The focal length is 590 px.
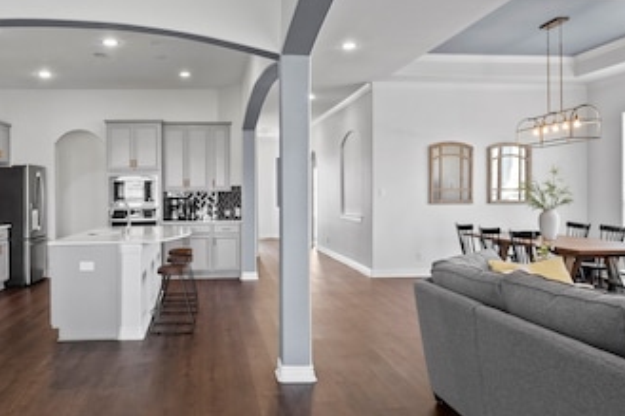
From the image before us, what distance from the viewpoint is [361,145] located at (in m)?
9.25

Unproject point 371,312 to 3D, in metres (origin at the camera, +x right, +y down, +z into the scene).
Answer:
(0.60, 1.11, 6.24)

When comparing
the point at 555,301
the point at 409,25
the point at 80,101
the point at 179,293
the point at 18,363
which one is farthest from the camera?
the point at 80,101

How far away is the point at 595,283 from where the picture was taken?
6.15m

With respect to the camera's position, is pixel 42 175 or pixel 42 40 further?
pixel 42 175

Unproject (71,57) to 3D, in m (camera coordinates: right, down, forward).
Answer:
(-2.96, -1.83, 6.98)

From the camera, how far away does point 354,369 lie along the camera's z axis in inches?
168

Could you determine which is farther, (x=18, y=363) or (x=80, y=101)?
(x=80, y=101)

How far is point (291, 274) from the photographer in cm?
406

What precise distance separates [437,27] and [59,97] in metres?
5.97

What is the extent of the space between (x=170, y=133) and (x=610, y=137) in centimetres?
633

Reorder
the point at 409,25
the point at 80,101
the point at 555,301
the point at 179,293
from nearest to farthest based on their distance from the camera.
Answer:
the point at 555,301, the point at 409,25, the point at 179,293, the point at 80,101

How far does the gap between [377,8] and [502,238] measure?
3164 mm

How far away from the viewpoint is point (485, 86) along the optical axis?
8.86m

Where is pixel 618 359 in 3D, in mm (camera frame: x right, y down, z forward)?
(997, 501, 2002)

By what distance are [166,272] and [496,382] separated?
12.1 ft

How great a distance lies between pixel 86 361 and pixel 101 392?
76cm

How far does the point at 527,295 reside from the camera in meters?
2.67

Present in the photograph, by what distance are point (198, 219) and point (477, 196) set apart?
167 inches

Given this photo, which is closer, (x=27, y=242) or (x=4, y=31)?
(x=4, y=31)

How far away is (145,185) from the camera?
860cm

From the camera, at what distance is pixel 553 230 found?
20.4 feet

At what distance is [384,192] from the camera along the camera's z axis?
8.69 meters
